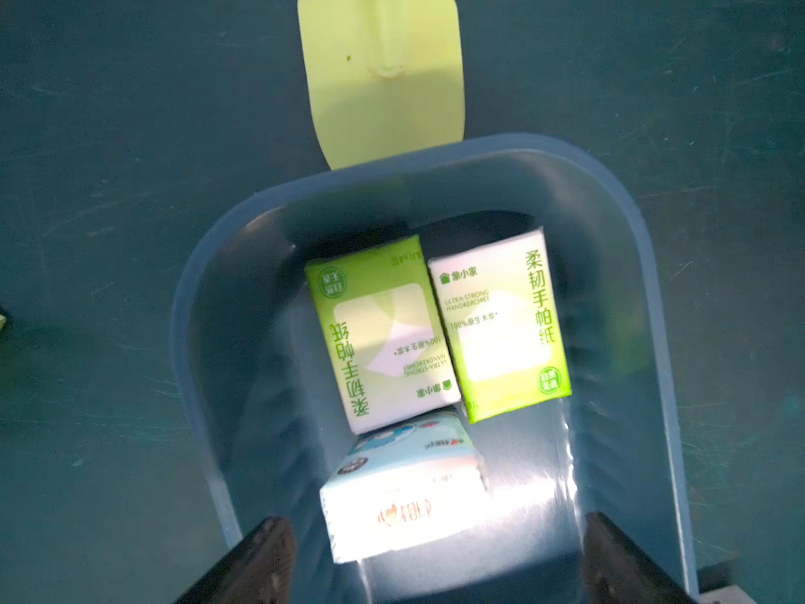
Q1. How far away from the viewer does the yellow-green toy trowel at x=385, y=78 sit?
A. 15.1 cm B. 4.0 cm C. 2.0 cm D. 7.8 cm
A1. A. 15.1 cm

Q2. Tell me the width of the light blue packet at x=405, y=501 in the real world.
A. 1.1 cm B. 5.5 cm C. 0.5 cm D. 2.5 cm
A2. B. 5.5 cm

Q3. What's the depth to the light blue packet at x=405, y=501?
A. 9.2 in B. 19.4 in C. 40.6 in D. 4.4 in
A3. D. 4.4 in

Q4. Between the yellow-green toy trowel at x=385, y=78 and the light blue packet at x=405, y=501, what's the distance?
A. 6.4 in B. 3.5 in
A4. A. 6.4 in

